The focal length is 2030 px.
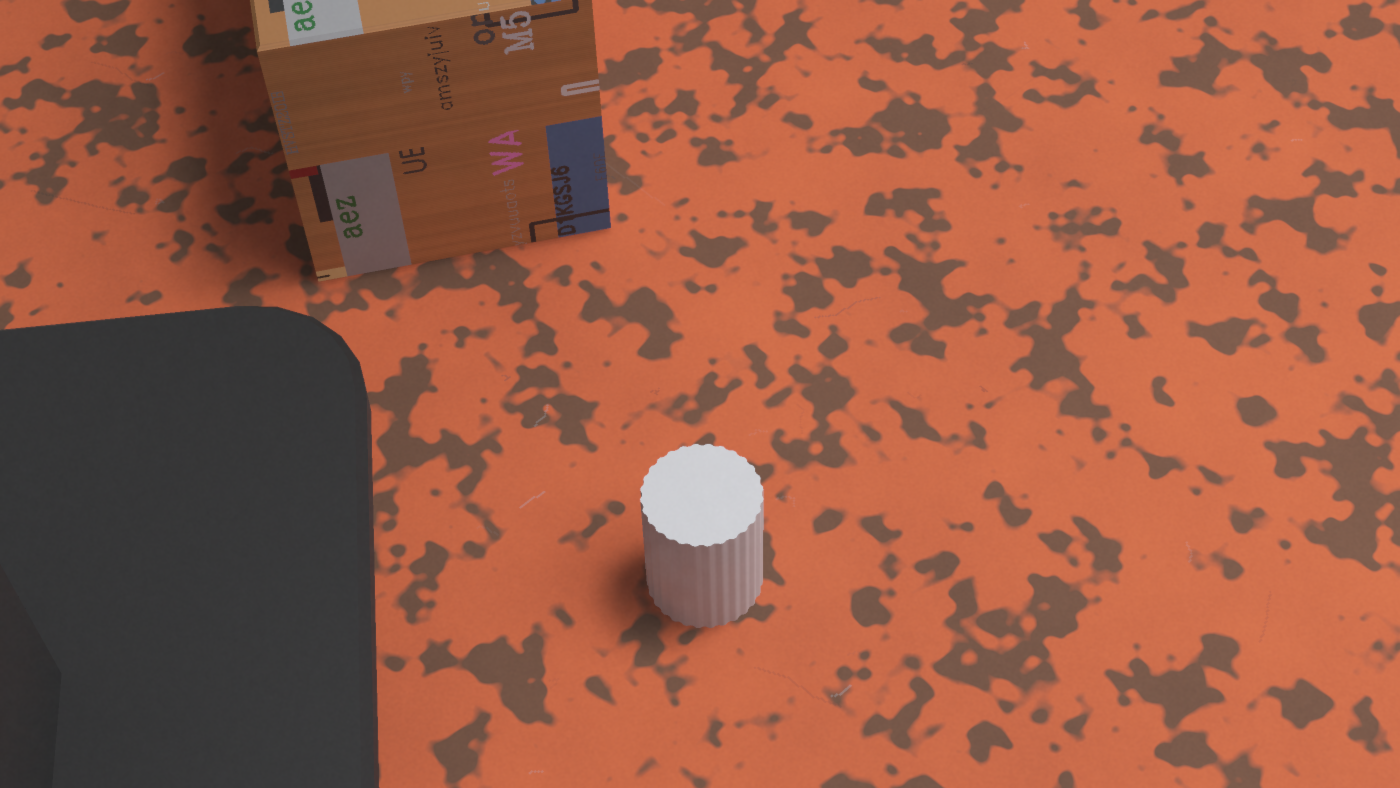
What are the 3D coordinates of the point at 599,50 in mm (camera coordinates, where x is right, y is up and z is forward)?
(-23, 79, 466)

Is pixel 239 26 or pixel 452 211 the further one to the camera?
pixel 239 26

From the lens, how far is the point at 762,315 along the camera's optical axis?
0.418 m

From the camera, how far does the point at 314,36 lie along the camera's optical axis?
0.373 m

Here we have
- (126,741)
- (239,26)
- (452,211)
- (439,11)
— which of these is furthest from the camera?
(239,26)

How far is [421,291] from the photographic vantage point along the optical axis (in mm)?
424

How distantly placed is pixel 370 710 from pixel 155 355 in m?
0.093

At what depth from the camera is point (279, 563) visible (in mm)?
373

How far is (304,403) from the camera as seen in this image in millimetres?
394

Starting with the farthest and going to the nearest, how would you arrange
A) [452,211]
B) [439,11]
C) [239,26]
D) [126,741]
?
1. [239,26]
2. [452,211]
3. [439,11]
4. [126,741]

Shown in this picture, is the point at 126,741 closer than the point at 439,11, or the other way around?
the point at 126,741

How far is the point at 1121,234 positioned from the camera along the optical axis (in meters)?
0.429

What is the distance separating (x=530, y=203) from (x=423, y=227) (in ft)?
0.074

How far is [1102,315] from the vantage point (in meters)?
0.416

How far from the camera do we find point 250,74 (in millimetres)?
463

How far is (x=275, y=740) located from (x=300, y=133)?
0.383 ft

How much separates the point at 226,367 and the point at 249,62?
97mm

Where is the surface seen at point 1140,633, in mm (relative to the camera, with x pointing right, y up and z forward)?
(81, -44, 372)

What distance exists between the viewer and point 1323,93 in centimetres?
45.3

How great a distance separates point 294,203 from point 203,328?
4.5 cm

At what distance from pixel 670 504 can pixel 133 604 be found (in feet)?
0.328

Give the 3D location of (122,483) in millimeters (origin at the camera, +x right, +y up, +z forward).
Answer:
(-109, -17, 384)

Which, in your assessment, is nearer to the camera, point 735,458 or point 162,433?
point 735,458
